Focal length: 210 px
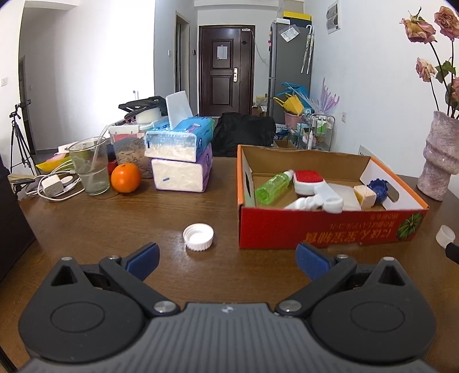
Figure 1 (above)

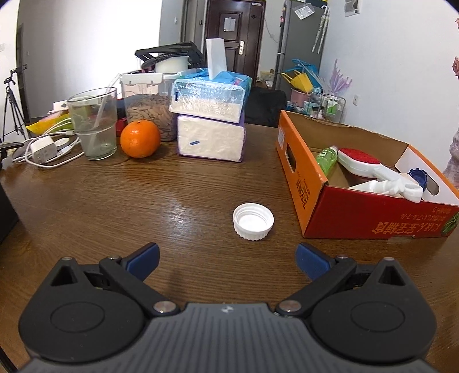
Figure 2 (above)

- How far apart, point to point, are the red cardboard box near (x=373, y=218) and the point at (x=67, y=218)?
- 13.6 inches
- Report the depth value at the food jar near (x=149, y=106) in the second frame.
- 12.9 inches
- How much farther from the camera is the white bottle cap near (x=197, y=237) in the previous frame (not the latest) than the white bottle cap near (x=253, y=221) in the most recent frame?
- 2.8 inches
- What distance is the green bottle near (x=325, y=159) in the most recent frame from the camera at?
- 11.7 inches
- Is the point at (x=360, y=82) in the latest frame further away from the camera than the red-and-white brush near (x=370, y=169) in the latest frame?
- yes
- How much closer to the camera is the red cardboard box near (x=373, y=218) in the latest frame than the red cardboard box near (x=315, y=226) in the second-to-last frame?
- 2.5 inches
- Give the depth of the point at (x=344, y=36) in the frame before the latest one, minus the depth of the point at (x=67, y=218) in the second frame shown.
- 44.8 inches
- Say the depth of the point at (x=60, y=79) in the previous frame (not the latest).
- 86.3 inches
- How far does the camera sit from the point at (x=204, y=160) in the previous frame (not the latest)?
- 16.1 inches
